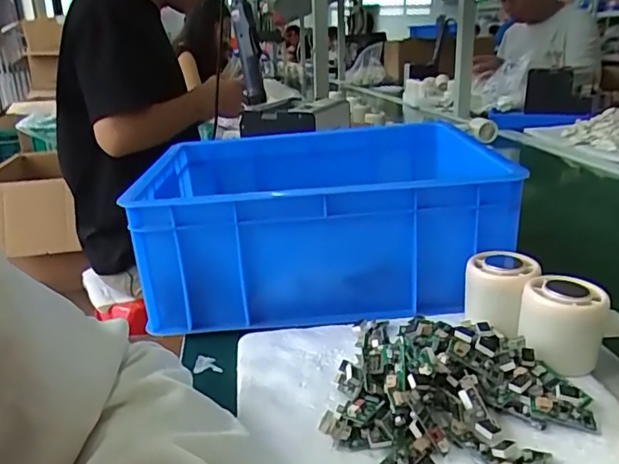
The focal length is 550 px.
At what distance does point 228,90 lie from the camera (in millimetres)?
1120

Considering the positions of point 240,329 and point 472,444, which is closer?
point 472,444

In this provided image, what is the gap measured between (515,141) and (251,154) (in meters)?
0.848

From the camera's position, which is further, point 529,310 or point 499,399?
point 529,310

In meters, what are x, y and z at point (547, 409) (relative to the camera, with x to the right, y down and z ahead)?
(0.145, 0.108, 0.335)

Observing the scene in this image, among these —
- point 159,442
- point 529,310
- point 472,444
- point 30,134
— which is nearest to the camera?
point 159,442

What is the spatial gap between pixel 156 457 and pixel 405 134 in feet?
1.772

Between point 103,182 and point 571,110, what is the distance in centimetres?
115.0

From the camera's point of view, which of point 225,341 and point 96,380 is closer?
point 96,380

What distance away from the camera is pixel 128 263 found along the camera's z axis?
1074mm

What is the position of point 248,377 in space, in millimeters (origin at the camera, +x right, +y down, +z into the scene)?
(-45, 108, 406)

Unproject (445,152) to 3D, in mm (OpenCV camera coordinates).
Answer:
(169, -99, 683)

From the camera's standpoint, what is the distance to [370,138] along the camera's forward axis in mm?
671

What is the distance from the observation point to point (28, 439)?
0.824ft

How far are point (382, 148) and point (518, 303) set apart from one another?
308mm

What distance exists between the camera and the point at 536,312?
1.266 ft

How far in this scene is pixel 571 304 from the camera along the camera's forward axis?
0.373 m

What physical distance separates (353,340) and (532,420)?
0.486 feet

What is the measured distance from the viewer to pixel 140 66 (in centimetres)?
104.0

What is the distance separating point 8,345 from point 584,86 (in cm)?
143.3

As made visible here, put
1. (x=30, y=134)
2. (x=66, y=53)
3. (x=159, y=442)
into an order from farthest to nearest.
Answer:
(x=30, y=134), (x=66, y=53), (x=159, y=442)

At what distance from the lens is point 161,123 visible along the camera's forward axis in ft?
4.154

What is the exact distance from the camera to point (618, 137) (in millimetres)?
1137
